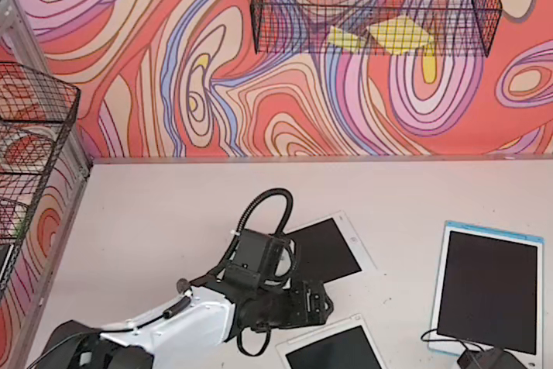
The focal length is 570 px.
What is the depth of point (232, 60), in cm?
108.9
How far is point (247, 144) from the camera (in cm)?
123.7
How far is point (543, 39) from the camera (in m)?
1.06
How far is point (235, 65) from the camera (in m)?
1.09
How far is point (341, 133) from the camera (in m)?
1.23
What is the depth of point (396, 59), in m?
1.09
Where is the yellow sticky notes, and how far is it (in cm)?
(396, 33), 92.7 cm
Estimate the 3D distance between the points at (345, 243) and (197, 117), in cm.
41.2
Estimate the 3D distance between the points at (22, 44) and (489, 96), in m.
0.89
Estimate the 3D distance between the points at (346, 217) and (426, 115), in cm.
28.0
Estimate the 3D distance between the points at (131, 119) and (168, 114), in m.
0.08
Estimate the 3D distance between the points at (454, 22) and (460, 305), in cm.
51.2
